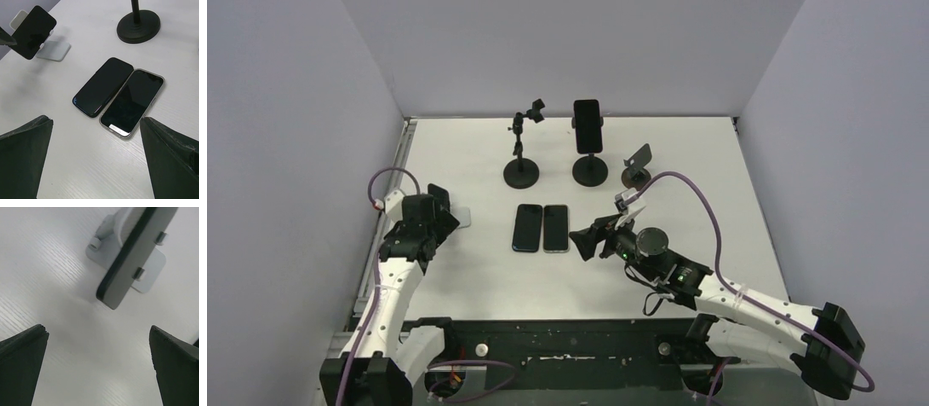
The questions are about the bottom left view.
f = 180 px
(1) Which one is farther, camera-wise: the dark phone seen at (136, 253) or the spot at pixel (30, 312)?
a) the dark phone seen at (136, 253) b) the spot at pixel (30, 312)
Solution: b
(2) Next: depth of the spot at pixel (98, 350) minus depth of the spot at pixel (8, 280).
a) 38 millimetres b) 59 millimetres
Solution: a
(3) Report the depth value at the spot at pixel (49, 285).
a) 241 millimetres b) 140 millimetres c) 47 millimetres d) 81 millimetres
Solution: a
